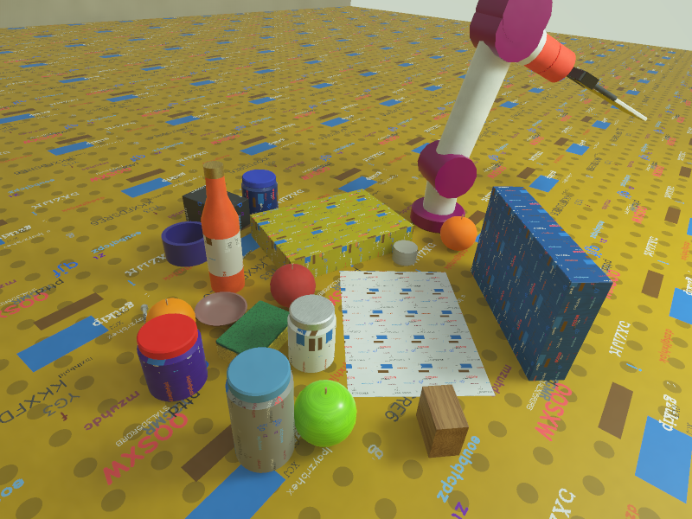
**Question:** Along the viewing direction, how far away is the sponge located at (254, 331)? Round it. Tell me briefly.
**Answer:** The camera is 26 inches from the sponge located at (254, 331).

**Question:** More than 70 inches between the camera and the box located at (329, 232)? True or false?
**Answer:** False.

**Question:** Along the viewing direction, how far away is the cylinder located at (405, 253)? Round it. Tell me briefly.
**Answer:** That's 34 inches.

**Question:** How far from the camera would you say the jar located at (261, 408) is? Round it. Tell me briefly.
**Answer:** Around 17 inches.

**Question:** The point at (565, 85) is it farther from camera than the point at (275, 257)? True or false?
**Answer:** True.

